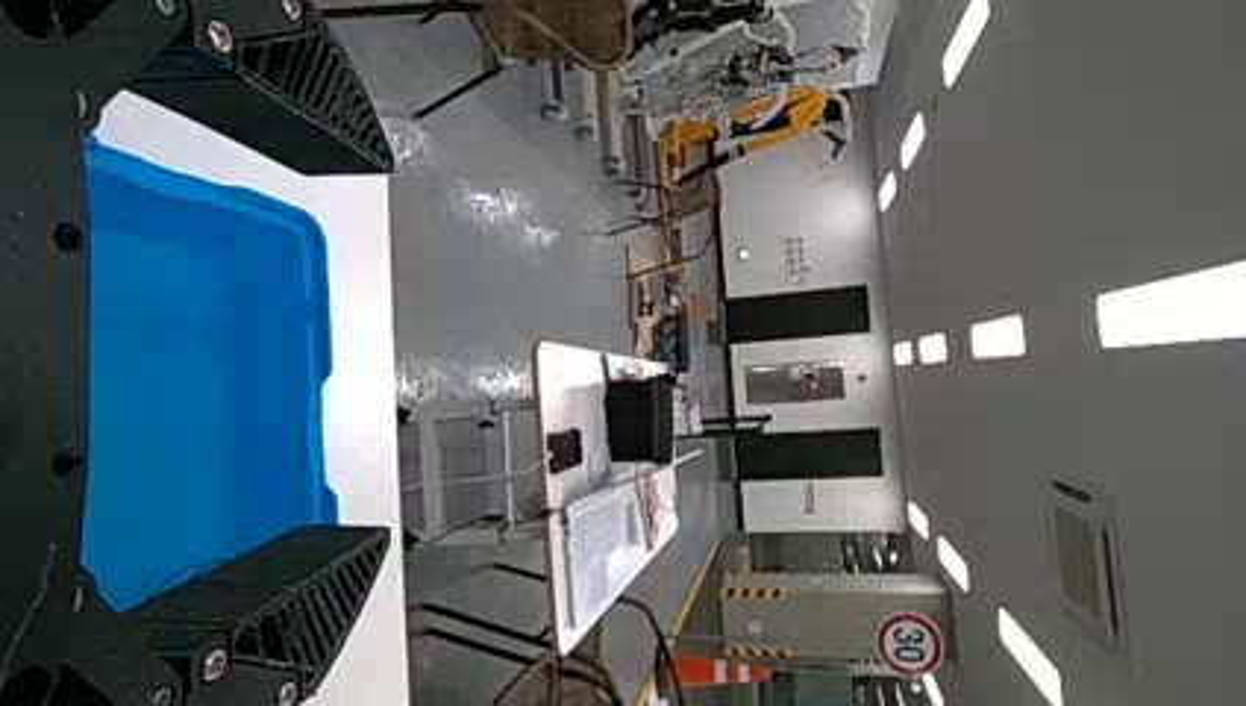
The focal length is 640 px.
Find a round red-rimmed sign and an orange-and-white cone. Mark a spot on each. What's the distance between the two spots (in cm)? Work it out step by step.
Round red-rimmed sign: pixel (909, 645), depth ≈ 443.2 cm
Orange-and-white cone: pixel (703, 672), depth ≈ 446.4 cm
Offset in the image plane ≈ 145.4 cm
Depth offset = 446.4 - 443.2 = 3.2 cm
Total distance = sqrt(offset in the image plane^2 + depth offset^2) = sqrt(145.4^2 + 3.2^2) = 145.4 cm
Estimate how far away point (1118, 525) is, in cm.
317.7
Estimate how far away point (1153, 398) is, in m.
2.774
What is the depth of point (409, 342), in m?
2.098
